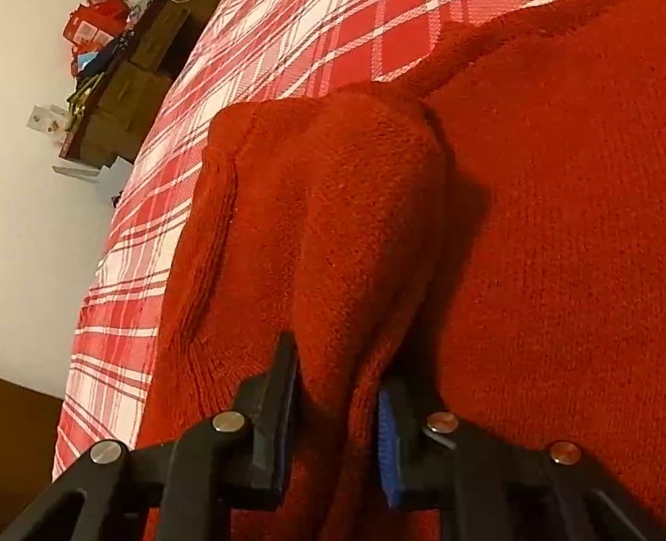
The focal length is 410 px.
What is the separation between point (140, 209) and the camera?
17.48 inches

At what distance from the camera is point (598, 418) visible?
0.251 ft

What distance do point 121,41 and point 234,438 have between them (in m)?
1.922

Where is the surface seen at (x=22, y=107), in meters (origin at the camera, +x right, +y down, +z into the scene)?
(-1.619, -0.803, 1.517)

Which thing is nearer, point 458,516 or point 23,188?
point 458,516

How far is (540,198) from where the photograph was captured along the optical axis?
0.332 ft

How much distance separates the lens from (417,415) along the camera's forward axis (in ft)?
0.271

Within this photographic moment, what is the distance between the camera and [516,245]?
10.3 cm

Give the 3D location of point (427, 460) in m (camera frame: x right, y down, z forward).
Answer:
(0.018, 0.037, 0.072)

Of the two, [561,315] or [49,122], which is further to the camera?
[49,122]

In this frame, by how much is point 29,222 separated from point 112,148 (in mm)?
572

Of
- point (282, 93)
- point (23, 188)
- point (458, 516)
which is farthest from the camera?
point (23, 188)

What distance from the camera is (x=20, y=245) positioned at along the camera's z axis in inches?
60.11

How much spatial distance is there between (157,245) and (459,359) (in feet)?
1.135

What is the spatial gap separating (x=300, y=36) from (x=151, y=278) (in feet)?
0.841

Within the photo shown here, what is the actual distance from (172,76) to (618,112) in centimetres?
198.3

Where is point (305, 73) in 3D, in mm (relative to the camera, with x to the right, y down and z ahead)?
(-19, -132, 250)

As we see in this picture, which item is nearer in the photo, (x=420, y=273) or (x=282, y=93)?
(x=420, y=273)

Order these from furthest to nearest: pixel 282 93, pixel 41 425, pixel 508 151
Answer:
pixel 41 425, pixel 282 93, pixel 508 151

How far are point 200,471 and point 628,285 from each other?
10.1cm

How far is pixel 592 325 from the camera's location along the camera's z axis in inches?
3.31

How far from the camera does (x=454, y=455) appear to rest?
0.226 ft

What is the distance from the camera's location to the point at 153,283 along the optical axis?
0.354 metres
